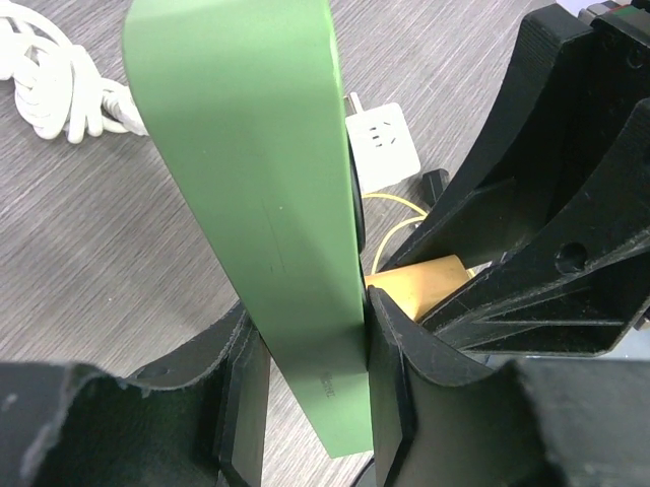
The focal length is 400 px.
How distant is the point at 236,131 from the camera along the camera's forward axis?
0.212ft

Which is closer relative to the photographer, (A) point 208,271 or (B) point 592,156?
(B) point 592,156

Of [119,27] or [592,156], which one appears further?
[119,27]

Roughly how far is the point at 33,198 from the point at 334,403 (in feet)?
0.733

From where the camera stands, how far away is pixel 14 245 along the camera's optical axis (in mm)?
239

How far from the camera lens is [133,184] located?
0.271m

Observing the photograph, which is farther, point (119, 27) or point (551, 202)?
point (119, 27)

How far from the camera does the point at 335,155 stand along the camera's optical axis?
70 mm

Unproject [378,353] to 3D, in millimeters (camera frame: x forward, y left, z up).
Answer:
(99, -13, -27)

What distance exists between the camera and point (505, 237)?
170 millimetres

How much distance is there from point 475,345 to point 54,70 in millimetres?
256

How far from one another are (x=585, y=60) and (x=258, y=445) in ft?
0.474

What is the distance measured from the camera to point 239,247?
8.6 cm

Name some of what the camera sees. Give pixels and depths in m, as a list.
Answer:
- strip [254, 183]: 0.073 m

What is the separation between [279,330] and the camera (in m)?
0.113

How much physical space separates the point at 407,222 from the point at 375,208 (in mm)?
37

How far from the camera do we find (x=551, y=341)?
0.506 ft

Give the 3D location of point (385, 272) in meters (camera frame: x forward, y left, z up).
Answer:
(0.167, -0.025, -0.011)
